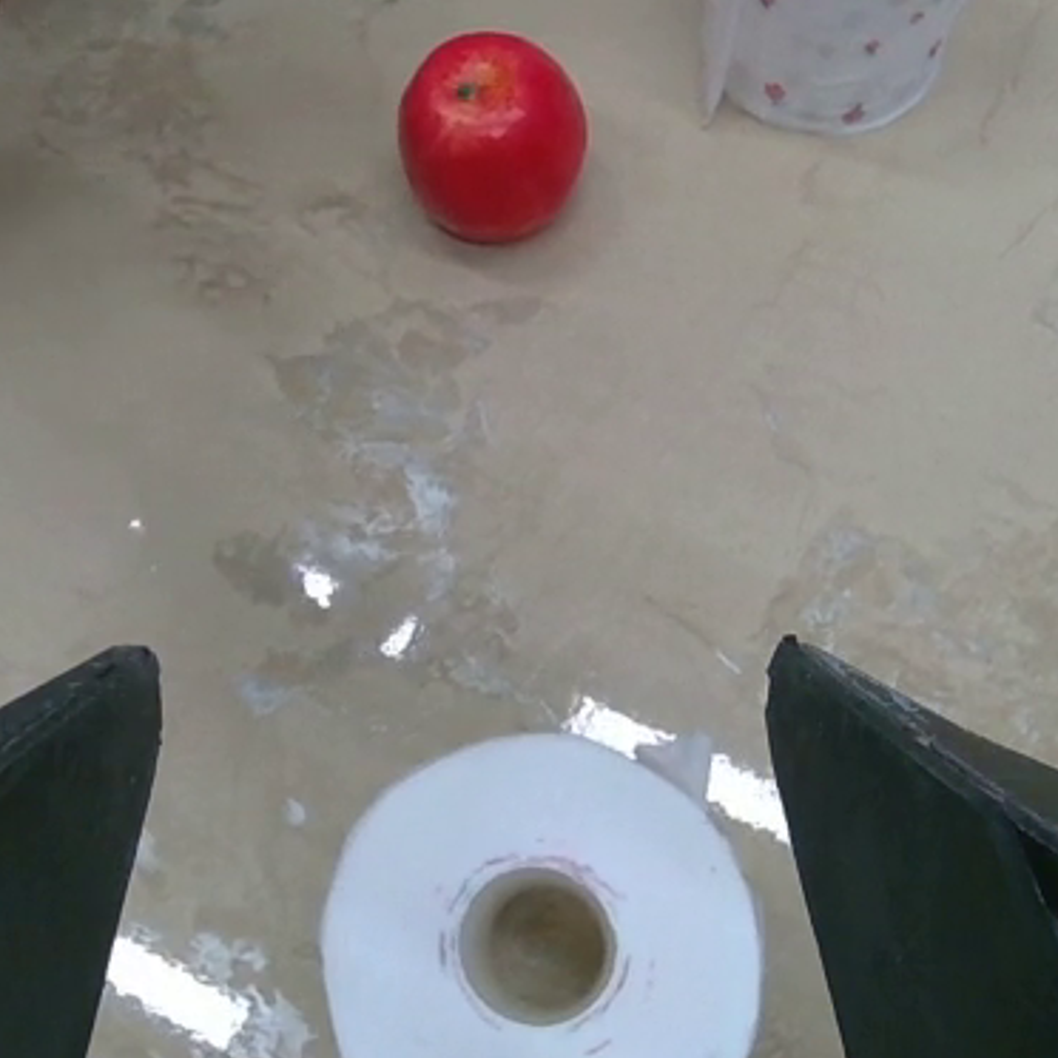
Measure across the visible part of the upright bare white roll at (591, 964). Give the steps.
Actual size ≈ 10.8 cm
Edge pixels: (325, 964), (760, 964)
Apparent size = 760 − 325 = 435 px
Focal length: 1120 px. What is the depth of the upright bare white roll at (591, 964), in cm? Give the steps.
Distance = focal length × actual size / apparent size = 1120 × 10.8 / 435 = 27.8 cm
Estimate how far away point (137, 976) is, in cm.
39.7
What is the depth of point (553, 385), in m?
0.459
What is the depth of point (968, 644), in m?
0.405
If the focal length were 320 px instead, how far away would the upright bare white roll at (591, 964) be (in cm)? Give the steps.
Distance = focal length × actual size / apparent size = 320 × 10.8 / 435 = 7.9 cm
